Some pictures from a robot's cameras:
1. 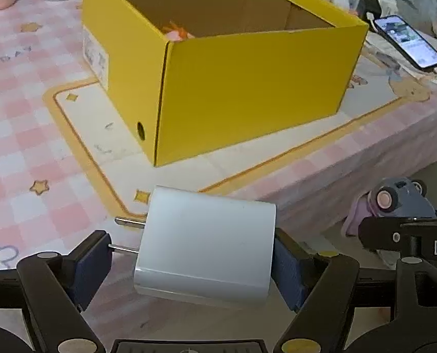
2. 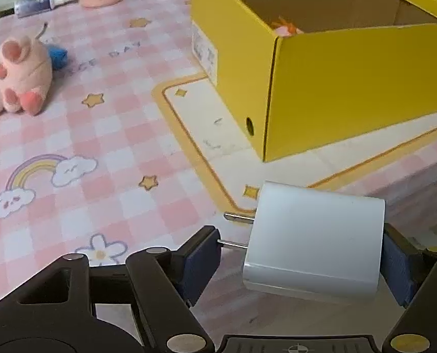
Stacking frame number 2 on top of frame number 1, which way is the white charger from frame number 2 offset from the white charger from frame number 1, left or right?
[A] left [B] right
[B]
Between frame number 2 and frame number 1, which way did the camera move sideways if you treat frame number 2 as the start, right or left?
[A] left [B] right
[B]
